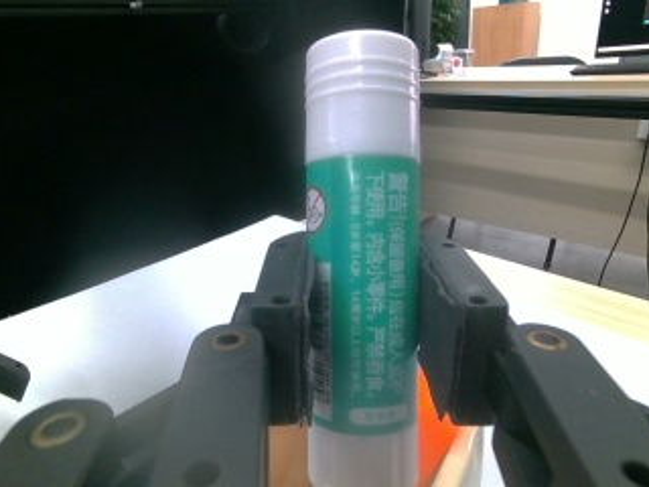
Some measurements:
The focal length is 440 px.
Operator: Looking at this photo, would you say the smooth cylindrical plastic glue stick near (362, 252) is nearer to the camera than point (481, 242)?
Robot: Yes
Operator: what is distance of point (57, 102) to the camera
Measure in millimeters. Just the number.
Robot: 967
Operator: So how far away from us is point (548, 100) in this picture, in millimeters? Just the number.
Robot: 929
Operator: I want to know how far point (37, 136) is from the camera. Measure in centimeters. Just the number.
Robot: 94.9
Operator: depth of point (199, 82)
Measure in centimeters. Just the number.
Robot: 117.1
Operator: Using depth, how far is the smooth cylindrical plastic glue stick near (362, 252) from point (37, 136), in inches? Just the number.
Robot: 43.0
